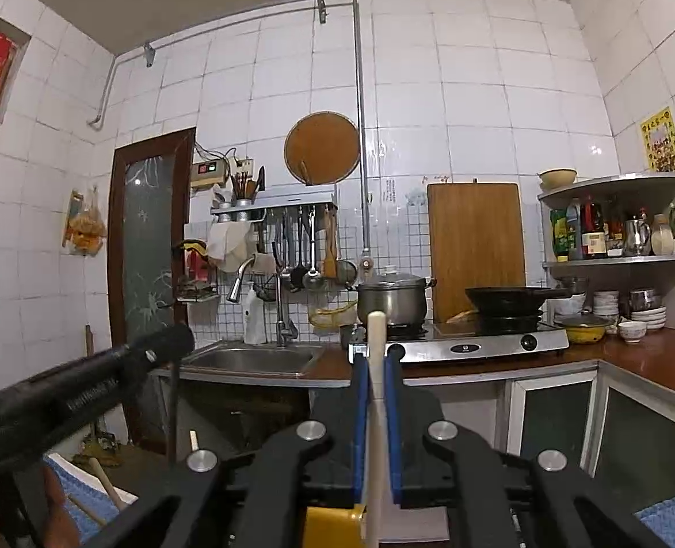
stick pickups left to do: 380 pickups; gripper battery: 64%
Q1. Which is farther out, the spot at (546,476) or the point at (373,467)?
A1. The point at (373,467) lies farther out.

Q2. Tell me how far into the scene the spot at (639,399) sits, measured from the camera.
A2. Looks like 0.619 metres.

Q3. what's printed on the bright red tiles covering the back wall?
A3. the wall tiles are white, not red

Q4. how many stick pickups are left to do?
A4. there are 380 pickups left to do.

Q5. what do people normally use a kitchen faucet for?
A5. it's for running water to wash dishes, food or hands.

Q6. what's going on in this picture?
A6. a black gripper holds a pale stick upright in a white-tiled kitchen with a sink, a stove and some shelves in the corner.

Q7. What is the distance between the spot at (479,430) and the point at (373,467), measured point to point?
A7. About 1.069 metres, straight-line.

